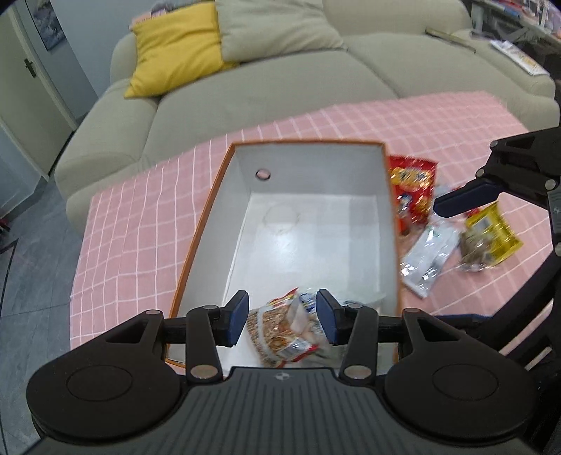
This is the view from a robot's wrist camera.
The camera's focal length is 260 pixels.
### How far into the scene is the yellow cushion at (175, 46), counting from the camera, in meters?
0.709 meters.

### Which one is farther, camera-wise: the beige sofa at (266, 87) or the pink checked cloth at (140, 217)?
The beige sofa.

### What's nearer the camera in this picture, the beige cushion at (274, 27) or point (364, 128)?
Point (364, 128).

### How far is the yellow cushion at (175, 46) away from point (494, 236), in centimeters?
107.5 centimeters.

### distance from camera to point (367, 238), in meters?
0.366 meters.

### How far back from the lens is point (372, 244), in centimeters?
35.8 centimeters.

